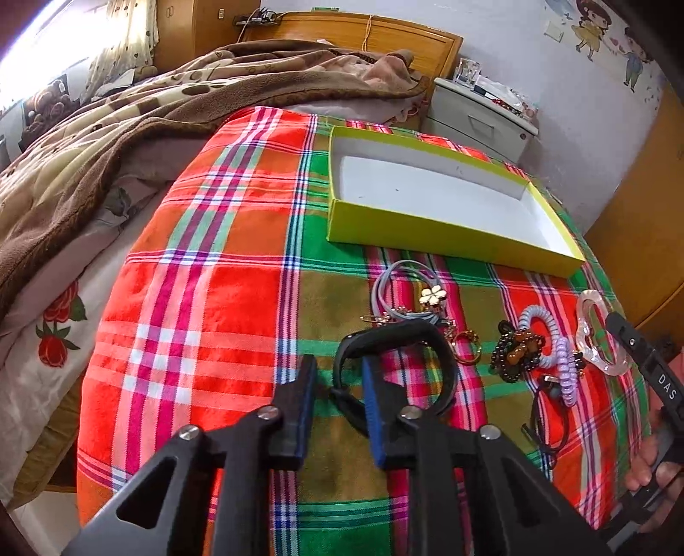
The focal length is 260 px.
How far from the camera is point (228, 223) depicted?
17.2cm

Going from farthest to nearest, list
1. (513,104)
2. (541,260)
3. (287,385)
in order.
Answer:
(513,104) > (541,260) > (287,385)

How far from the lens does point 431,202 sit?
0.227m

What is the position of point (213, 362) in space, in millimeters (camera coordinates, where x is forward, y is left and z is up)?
(117, 62, -34)

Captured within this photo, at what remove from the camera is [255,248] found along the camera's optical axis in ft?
0.530

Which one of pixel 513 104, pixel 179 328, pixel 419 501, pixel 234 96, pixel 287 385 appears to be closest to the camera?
pixel 419 501

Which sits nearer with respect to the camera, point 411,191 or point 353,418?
point 353,418

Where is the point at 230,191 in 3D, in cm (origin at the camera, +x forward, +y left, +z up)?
(19.3, 8.9, 8.4)

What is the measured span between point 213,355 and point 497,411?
163 millimetres

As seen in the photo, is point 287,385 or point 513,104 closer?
point 287,385

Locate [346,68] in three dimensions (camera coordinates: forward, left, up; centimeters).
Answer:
(73.8, -3.0, 87.1)

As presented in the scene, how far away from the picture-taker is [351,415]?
107mm

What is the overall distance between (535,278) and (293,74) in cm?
58.9

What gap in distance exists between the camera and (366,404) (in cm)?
9.9

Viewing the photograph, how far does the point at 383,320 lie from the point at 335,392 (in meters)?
0.055

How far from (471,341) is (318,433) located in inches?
4.29

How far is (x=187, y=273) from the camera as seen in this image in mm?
142

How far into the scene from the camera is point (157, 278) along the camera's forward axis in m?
0.136

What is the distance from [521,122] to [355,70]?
0.634 m

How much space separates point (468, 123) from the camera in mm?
690

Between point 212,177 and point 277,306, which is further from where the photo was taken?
point 212,177

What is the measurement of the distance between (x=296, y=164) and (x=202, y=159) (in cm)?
10.0

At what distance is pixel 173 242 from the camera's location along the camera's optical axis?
0.153 metres
